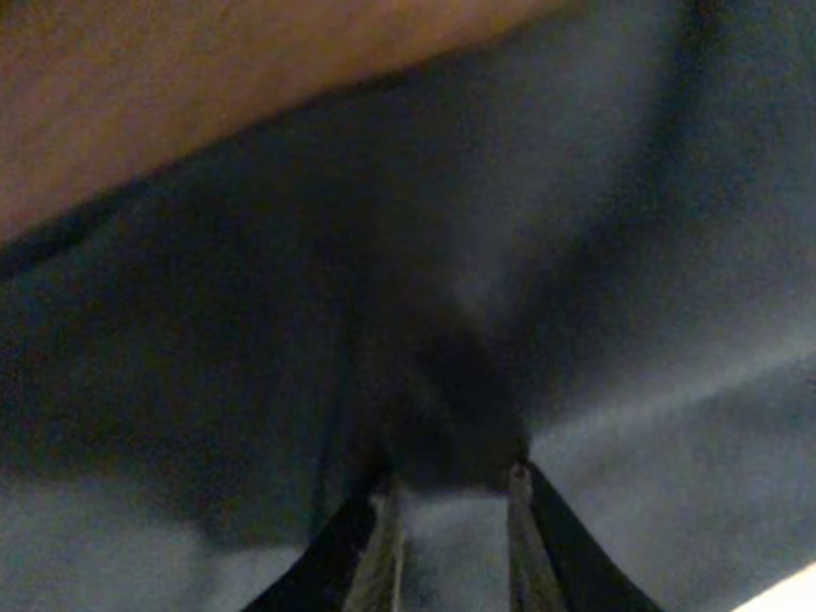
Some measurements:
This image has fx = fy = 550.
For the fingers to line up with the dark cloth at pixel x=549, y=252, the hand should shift 0.015 m right.
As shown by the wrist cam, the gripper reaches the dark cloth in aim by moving up.
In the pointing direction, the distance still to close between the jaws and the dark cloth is 0.010 m.
